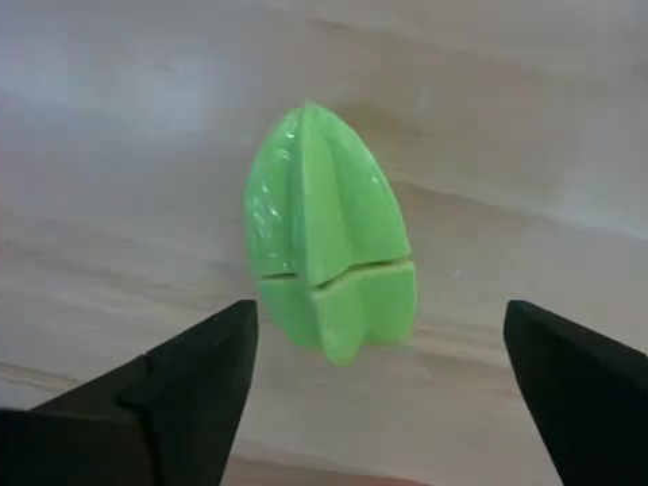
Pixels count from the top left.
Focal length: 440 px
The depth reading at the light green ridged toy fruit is twelve centimetres.
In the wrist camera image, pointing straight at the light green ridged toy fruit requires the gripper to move up.
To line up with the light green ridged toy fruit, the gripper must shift left.
